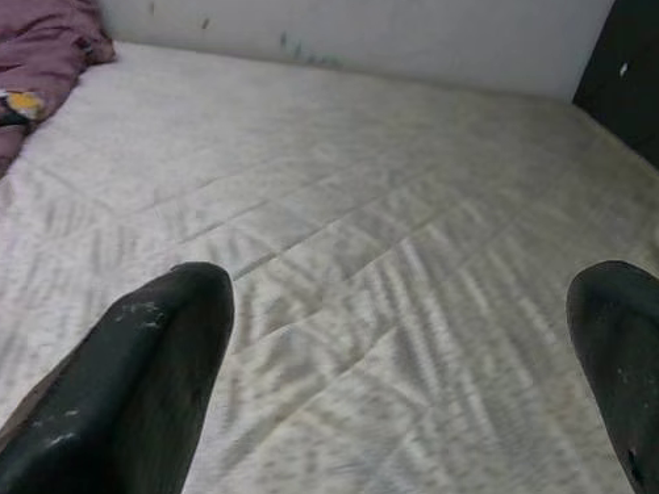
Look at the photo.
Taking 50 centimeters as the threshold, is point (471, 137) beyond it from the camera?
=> yes
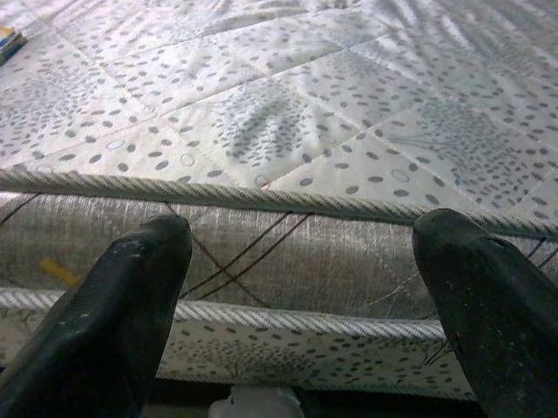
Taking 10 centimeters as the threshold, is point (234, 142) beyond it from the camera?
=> yes
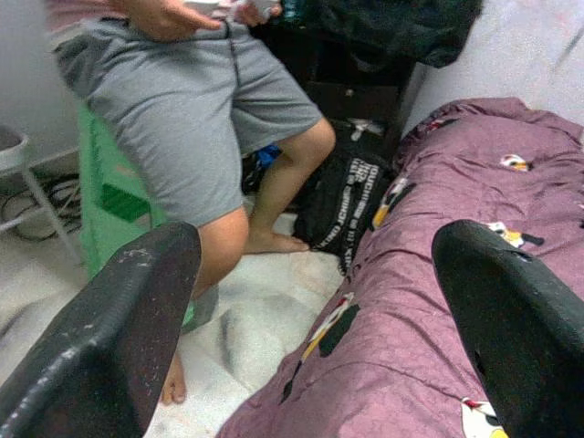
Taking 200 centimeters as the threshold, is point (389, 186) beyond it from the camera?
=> no
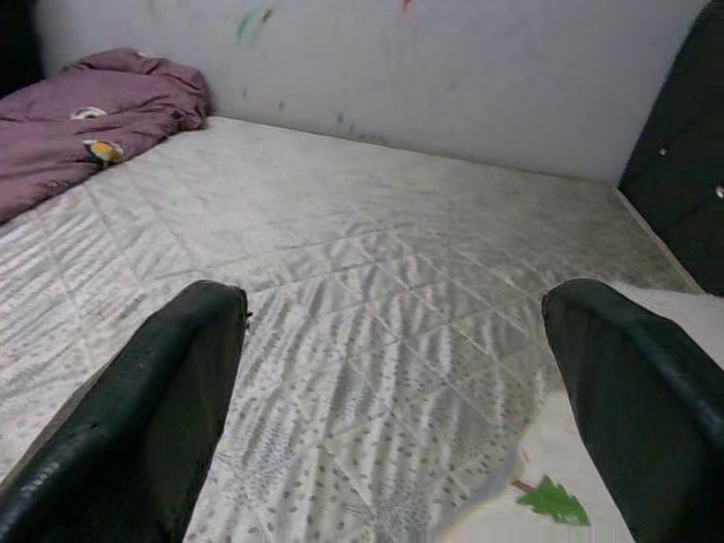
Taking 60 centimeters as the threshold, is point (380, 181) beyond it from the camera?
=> yes
